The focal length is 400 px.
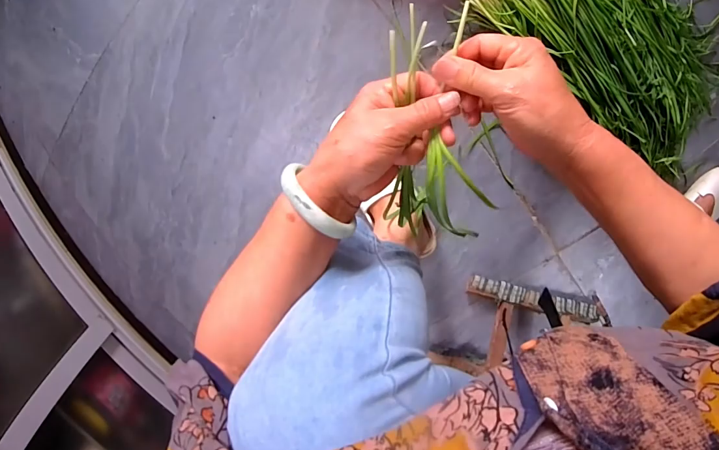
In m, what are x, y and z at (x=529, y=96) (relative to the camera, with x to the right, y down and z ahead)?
(0.117, -0.087, 0.248)

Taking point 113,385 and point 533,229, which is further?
point 113,385

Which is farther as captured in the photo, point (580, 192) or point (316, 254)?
point (316, 254)

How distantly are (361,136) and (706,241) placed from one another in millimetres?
282

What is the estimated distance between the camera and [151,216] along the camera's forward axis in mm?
733

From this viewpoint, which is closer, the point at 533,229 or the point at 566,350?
the point at 566,350

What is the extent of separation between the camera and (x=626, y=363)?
0.20m

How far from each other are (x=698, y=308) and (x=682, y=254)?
0.156ft

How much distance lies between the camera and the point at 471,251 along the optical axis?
64.4cm

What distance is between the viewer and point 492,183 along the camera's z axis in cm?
58.2

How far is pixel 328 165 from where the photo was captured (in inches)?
11.63

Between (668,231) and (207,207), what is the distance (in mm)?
684

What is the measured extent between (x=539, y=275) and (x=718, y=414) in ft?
1.71

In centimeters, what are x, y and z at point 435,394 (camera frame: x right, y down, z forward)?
(4.5, 11.2, 24.2)

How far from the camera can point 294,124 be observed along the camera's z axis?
0.59 meters

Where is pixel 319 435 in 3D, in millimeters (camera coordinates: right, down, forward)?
(-24, 110, 188)

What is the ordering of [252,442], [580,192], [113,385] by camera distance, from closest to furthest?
1. [252,442]
2. [580,192]
3. [113,385]

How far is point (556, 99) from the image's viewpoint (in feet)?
0.80

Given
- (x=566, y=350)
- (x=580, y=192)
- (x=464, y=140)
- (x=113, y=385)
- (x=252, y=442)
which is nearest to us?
(x=252, y=442)

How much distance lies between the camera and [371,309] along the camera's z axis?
27.3 centimetres

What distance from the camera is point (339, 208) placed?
321 millimetres

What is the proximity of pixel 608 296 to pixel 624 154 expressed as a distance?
514 mm

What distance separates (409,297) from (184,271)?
0.61 m
